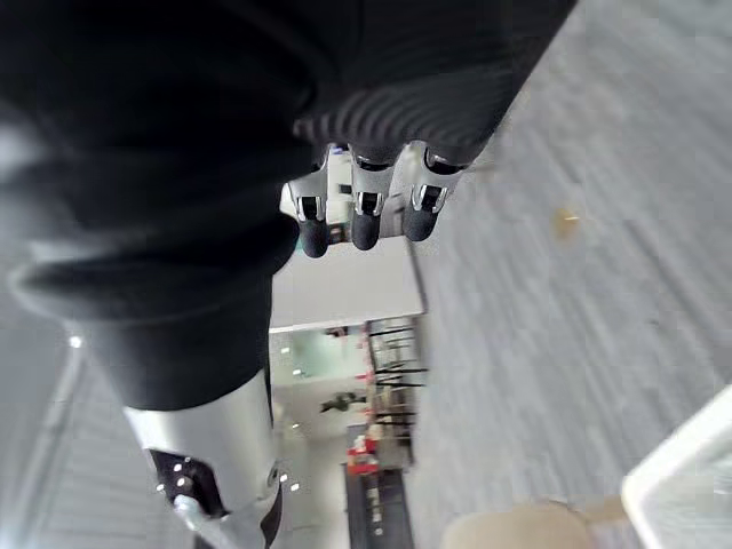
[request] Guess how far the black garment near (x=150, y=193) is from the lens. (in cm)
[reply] about 5.2 centimetres
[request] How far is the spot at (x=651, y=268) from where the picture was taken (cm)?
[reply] about 104.2 centimetres
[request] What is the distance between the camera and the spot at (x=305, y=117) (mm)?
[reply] about 69 millimetres
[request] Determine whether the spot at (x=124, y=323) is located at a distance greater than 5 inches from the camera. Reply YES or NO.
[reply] NO
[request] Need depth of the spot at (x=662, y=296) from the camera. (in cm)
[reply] about 100.6 centimetres
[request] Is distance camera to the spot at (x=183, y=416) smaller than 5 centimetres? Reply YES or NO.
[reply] NO
